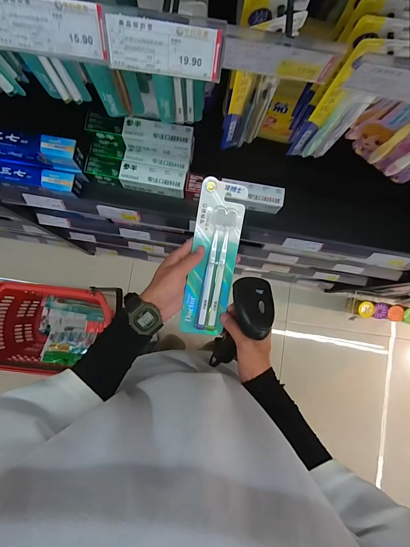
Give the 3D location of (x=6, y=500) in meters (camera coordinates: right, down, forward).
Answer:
(-0.142, 0.162, 0.215)

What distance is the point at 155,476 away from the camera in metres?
0.229

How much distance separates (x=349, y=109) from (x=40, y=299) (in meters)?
1.269

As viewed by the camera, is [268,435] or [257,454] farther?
[268,435]

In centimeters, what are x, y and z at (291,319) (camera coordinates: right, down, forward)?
(42.9, 22.7, 148.2)

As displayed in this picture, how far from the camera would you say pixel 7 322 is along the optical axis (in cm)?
116.7

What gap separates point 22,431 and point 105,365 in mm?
115

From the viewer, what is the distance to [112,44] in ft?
0.847

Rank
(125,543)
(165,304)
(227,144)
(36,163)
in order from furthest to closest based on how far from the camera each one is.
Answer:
1. (36,163)
2. (227,144)
3. (165,304)
4. (125,543)

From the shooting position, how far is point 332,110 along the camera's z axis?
0.389m

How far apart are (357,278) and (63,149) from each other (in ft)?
3.525

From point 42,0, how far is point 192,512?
403 millimetres

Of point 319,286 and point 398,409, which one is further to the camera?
point 398,409

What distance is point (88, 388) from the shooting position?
15.99 inches

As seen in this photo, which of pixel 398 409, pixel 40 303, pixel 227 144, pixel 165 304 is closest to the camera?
pixel 165 304

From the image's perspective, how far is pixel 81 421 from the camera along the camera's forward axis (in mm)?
352

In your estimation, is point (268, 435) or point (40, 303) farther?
point (40, 303)

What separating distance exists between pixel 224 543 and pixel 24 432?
251 millimetres

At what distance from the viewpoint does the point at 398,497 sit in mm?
1517

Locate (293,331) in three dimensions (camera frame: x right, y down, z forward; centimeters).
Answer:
(43.6, 28.6, 147.0)

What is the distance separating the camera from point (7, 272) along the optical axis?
1.645 meters

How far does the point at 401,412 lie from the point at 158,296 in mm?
1794

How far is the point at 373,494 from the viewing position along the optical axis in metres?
0.383
